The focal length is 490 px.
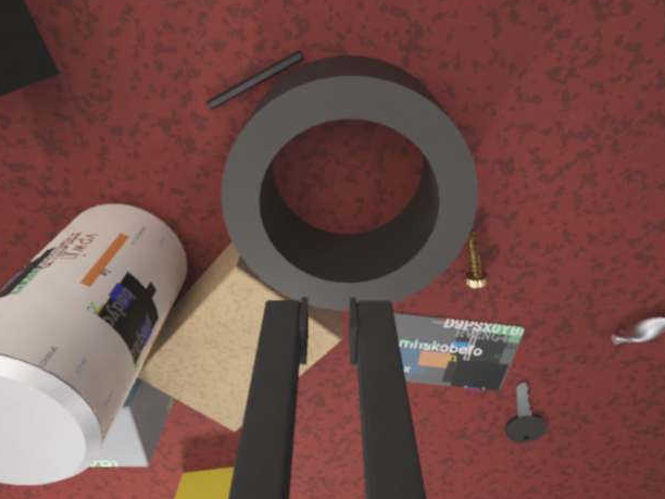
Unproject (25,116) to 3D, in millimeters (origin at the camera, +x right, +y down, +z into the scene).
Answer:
(-149, -64, 238)

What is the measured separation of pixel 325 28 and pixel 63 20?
115 mm

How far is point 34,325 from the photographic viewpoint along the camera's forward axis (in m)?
0.172

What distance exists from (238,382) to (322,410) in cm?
9.9

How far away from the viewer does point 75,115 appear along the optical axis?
237 millimetres

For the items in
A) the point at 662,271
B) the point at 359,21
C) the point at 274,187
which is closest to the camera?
the point at 359,21

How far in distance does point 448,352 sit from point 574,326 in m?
0.077

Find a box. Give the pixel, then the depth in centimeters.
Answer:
(224, 339), 24.3 centimeters

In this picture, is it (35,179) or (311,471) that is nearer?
(35,179)

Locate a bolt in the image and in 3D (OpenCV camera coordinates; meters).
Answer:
(475, 262), at (0.078, 0.007, 0.267)

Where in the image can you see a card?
(455, 351)

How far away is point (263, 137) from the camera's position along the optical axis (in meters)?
0.192

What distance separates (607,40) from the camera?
217 mm

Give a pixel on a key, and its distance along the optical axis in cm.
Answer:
(524, 420), 33.5 cm

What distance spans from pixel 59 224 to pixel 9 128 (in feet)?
0.176

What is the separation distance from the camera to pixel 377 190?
255 millimetres

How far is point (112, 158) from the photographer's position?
24.8 cm

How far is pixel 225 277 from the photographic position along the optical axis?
0.738 feet

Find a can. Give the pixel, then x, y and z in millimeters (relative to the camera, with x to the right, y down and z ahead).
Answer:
(75, 340), at (-92, 33, 176)

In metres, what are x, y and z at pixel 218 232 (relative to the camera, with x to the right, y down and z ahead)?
(-0.062, -0.010, 0.268)

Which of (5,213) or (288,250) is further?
(5,213)

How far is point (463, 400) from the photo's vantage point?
0.331 m
